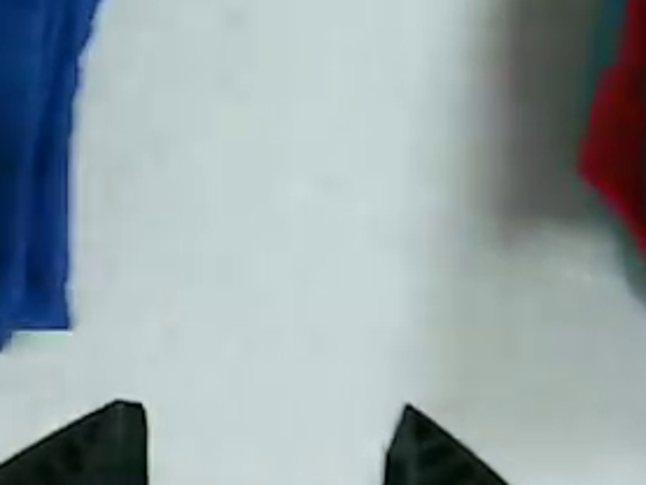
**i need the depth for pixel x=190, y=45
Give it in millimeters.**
Pixel x=190, y=45 sits about 228 millimeters away.

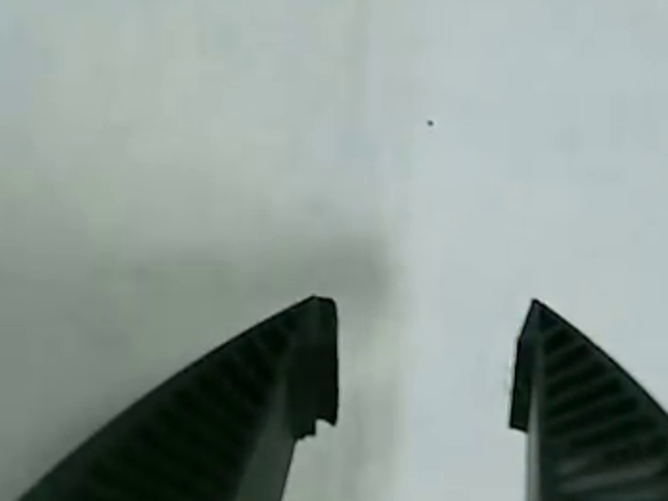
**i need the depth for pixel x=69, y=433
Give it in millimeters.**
Pixel x=69, y=433 sits about 132 millimeters away.

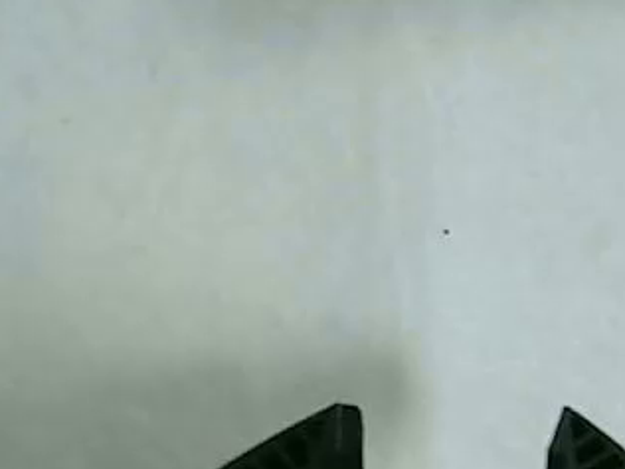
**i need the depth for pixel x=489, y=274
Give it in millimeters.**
Pixel x=489, y=274 sits about 150 millimeters away.

